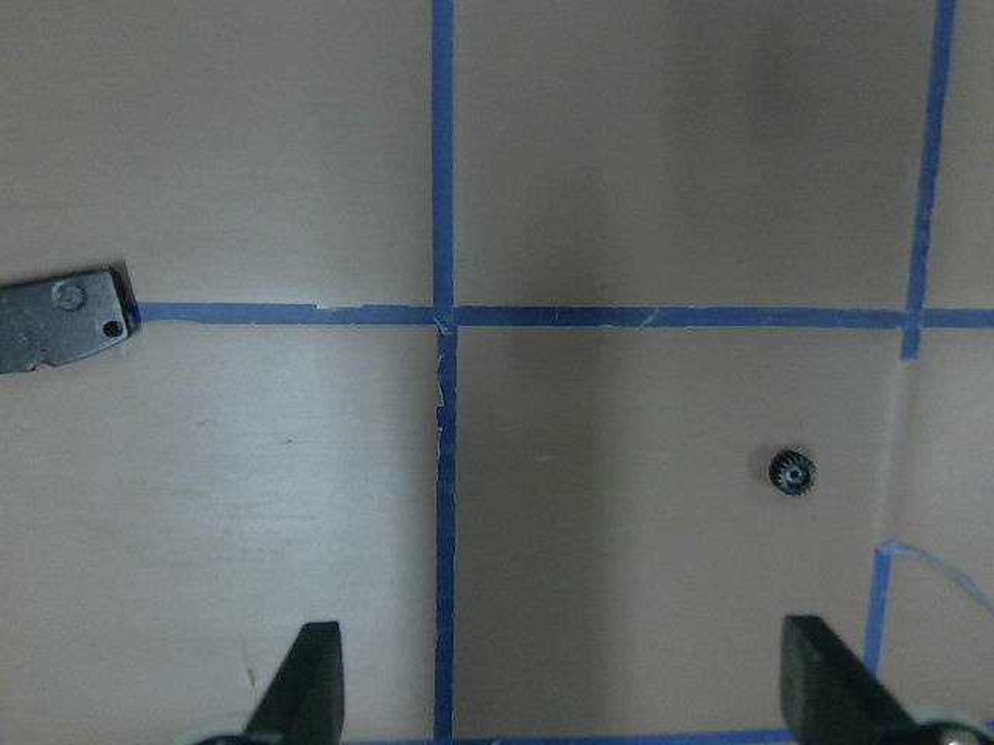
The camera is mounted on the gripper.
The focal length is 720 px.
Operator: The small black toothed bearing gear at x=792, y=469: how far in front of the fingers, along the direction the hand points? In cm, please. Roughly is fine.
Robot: about 22 cm
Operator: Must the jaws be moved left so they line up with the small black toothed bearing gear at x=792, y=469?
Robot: no
